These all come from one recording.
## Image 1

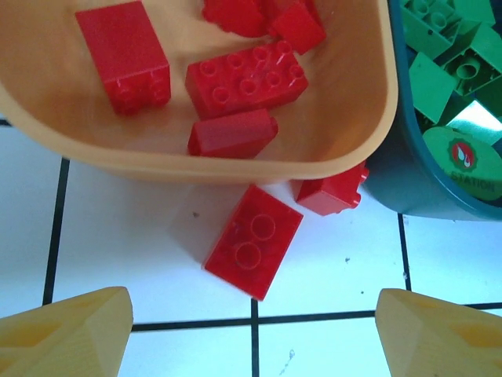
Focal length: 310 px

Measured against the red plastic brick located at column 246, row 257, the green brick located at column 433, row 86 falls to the right in the image.
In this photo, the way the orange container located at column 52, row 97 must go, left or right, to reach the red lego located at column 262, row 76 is right.
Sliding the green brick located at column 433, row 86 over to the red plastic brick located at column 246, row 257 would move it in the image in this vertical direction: down.
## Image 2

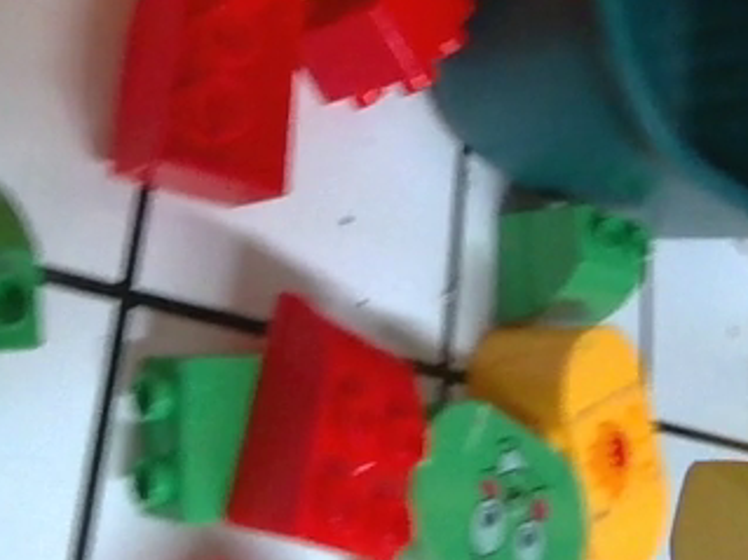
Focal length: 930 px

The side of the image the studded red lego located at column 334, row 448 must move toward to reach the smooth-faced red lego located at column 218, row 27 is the left.
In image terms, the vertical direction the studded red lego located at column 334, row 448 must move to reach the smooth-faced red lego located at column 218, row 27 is up.
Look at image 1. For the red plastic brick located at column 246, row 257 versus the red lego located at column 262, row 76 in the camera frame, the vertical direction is down.
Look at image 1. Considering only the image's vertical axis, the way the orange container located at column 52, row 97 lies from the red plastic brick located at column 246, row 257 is up.
